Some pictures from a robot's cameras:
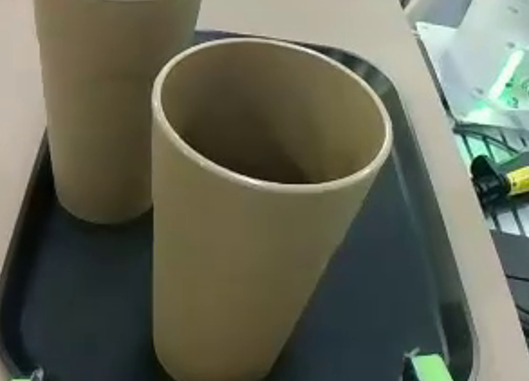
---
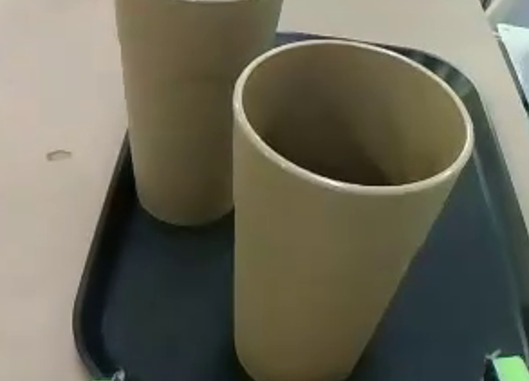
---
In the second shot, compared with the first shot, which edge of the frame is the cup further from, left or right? left
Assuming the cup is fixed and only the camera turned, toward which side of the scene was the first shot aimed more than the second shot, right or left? right
